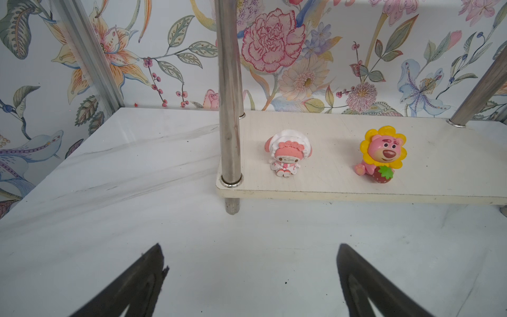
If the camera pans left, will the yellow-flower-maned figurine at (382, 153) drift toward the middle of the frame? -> No
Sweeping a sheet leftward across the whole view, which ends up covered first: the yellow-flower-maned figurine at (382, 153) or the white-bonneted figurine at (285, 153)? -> The yellow-flower-maned figurine
